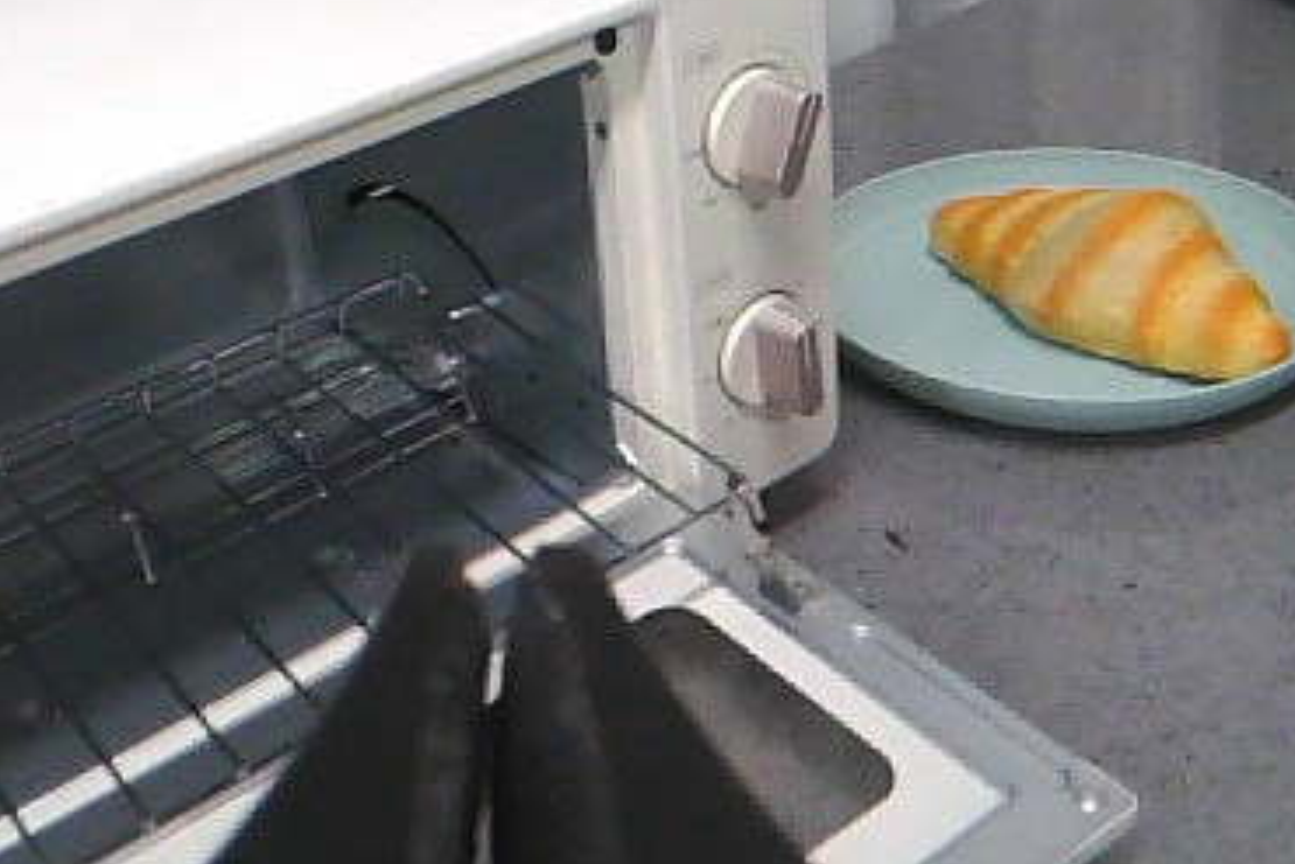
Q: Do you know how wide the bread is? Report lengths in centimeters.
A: 6.4cm.
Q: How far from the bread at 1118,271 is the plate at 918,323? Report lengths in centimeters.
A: 7.9cm.
